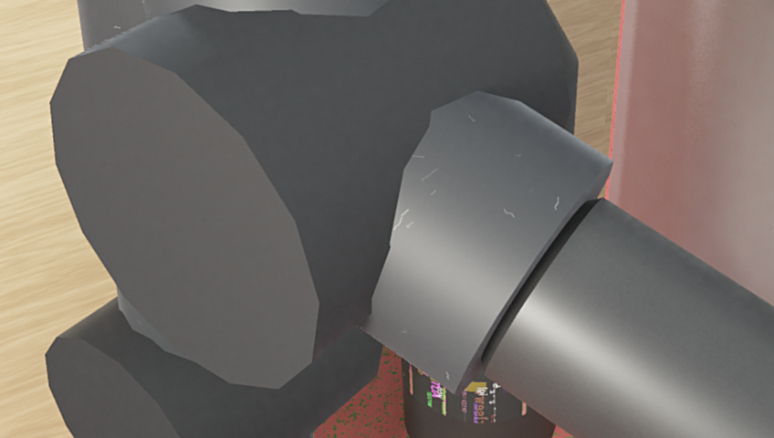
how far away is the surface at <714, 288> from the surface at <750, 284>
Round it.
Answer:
About 76 cm, straight-line.
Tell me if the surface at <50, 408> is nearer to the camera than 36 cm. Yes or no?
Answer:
no
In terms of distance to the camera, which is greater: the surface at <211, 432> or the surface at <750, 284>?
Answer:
The surface at <750, 284> is further.
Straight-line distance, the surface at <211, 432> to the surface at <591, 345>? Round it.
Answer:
That's roughly 20 cm.
